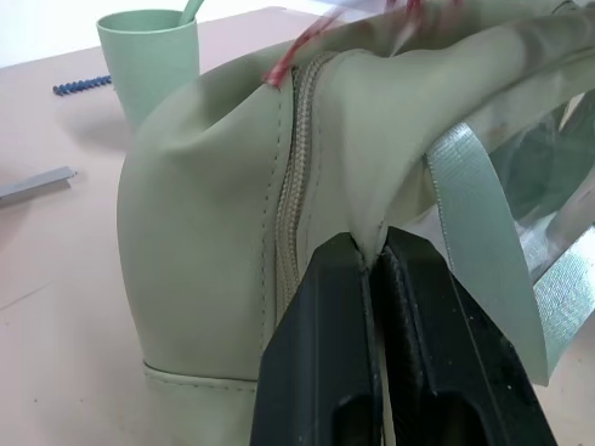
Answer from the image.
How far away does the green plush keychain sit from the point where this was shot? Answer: not visible
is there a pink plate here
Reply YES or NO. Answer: NO
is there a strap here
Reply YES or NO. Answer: YES
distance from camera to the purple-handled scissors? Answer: purple-handled scissors not found
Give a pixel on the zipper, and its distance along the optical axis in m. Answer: 292,171, 0.114 m
